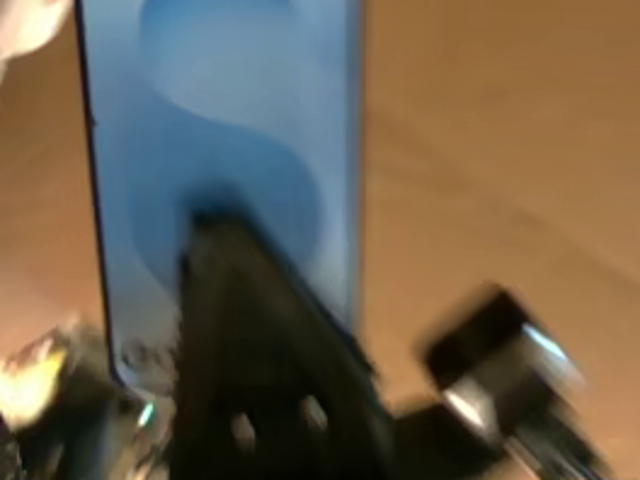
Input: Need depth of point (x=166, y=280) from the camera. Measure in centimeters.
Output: That's 23.6cm.
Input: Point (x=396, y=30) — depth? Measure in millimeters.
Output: Point (x=396, y=30) sits about 773mm away.
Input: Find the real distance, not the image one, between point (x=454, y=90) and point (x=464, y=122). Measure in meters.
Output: It's about 0.033m.
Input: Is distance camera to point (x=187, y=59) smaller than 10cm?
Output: No.
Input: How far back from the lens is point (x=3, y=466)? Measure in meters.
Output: Point (x=3, y=466) sits about 0.096m away.
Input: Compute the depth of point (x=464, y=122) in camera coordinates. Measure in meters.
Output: 0.774m or so.
